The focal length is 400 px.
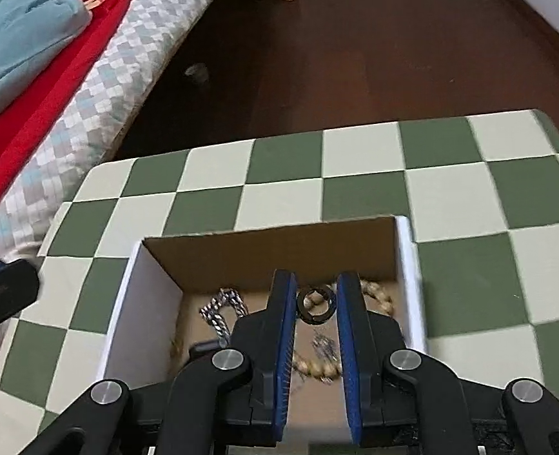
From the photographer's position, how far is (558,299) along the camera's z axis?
227mm

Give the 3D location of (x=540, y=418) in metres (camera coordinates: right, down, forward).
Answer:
(0.046, 0.037, 0.055)

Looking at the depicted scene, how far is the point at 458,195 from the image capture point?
1.006ft

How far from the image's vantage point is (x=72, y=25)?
0.715m

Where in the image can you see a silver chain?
(215, 308)

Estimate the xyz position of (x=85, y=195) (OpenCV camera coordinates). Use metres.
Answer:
(-0.233, -0.033, 0.437)

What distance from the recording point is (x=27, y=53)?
611 millimetres

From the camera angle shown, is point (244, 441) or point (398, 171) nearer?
point (244, 441)

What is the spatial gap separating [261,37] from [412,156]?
1464mm

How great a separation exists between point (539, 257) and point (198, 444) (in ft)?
0.925

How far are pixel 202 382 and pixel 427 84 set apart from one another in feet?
4.050

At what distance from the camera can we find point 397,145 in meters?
0.360

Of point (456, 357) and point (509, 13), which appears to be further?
point (509, 13)

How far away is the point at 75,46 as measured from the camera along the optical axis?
0.695m

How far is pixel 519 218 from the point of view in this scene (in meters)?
0.276

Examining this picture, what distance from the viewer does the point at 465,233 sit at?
0.932 ft

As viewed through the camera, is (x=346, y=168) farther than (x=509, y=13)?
No

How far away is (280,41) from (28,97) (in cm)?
116.8
